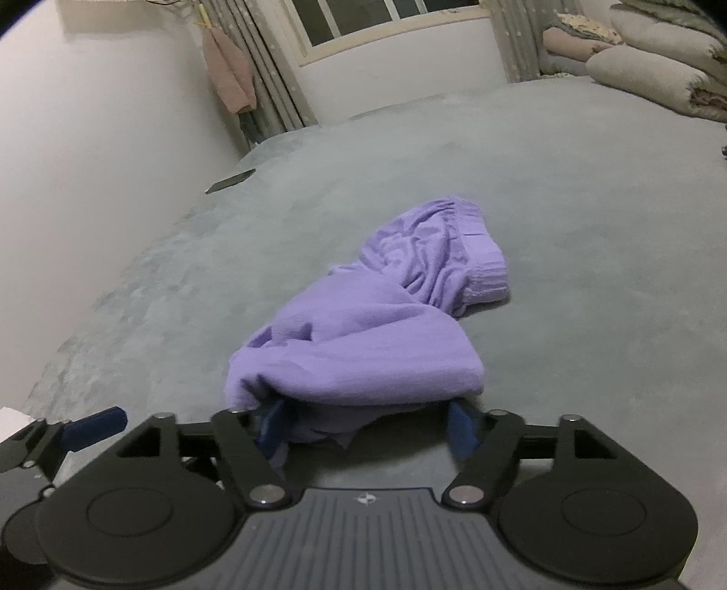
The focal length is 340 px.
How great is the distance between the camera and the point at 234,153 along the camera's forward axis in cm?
218.4

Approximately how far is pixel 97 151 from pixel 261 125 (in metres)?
1.28

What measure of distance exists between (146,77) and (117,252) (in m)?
1.19

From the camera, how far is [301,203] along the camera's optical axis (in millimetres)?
508

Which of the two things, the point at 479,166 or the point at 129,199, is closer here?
the point at 479,166

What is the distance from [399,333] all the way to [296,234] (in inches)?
12.19

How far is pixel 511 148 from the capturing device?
42.5cm

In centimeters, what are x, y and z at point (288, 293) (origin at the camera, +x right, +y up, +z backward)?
(-7.0, 2.0, -30.7)

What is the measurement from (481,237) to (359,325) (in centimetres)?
13.2

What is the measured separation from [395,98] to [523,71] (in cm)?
93.4

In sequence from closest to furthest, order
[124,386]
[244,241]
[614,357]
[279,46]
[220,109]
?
[614,357]
[124,386]
[244,241]
[279,46]
[220,109]

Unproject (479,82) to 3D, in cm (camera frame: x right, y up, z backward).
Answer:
(80.7, 162.8, -185.4)

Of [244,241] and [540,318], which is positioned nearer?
[540,318]

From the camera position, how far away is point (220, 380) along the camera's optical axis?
247 mm

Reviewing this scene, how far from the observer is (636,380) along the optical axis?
0.13 metres

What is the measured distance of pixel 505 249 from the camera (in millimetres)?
250

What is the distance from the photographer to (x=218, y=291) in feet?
1.22

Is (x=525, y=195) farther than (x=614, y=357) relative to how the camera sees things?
Yes

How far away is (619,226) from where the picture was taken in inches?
8.69

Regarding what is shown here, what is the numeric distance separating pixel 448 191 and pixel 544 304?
0.22 m

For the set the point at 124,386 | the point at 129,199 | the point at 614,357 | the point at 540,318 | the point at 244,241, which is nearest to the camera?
the point at 614,357

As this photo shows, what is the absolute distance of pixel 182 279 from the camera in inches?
17.76

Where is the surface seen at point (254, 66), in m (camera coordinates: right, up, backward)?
(-0.759, 1.724, -1.791)
